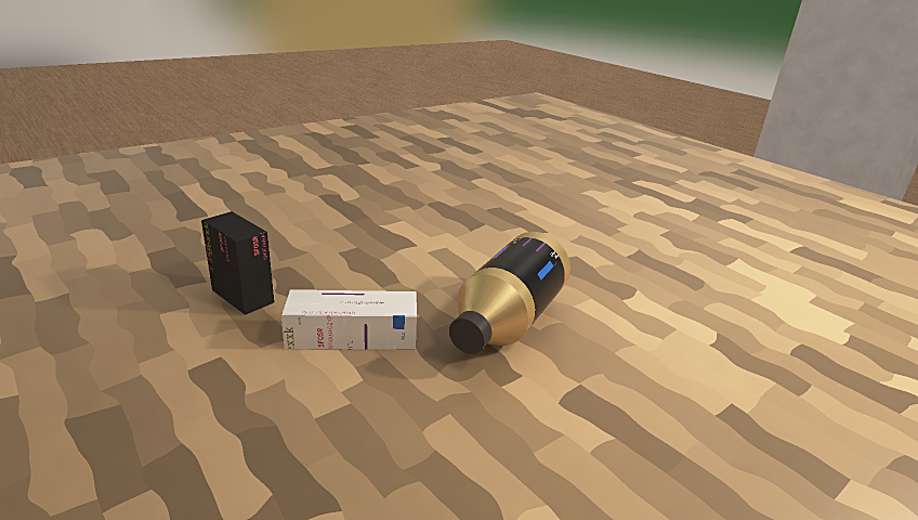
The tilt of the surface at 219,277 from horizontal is 90 deg.
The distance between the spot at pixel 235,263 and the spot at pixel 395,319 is 0.14 metres.
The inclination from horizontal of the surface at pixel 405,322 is 89 deg.
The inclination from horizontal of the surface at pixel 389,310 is 2 deg.
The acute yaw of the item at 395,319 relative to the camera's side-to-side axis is 4 deg.
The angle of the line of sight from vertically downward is 62 deg.
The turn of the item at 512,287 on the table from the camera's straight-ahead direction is 27 deg.
